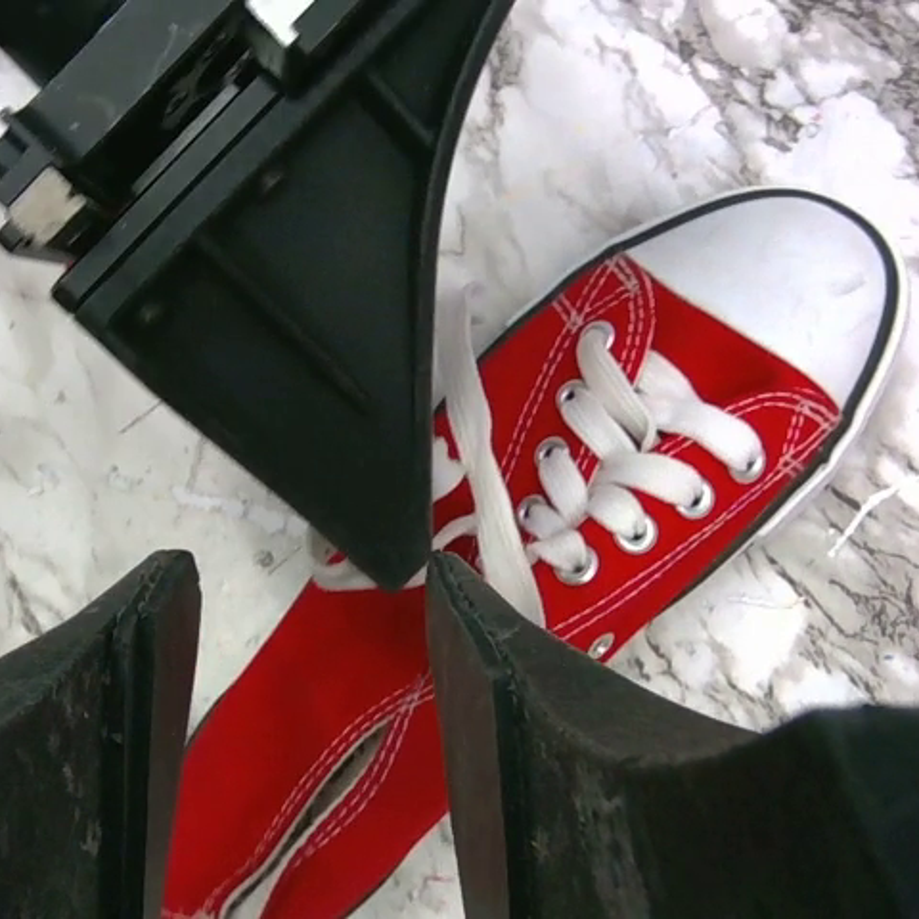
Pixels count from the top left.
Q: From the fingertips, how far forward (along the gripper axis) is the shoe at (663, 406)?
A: roughly 5.8 centimetres
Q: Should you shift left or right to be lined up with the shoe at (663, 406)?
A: right
